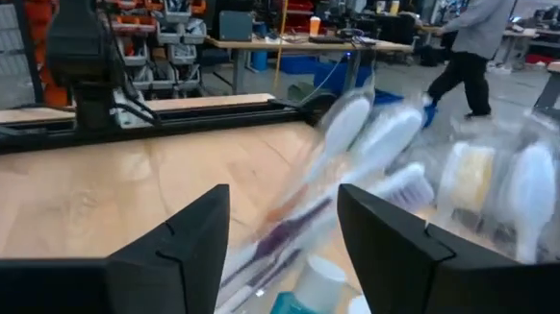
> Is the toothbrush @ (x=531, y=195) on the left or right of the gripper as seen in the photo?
right
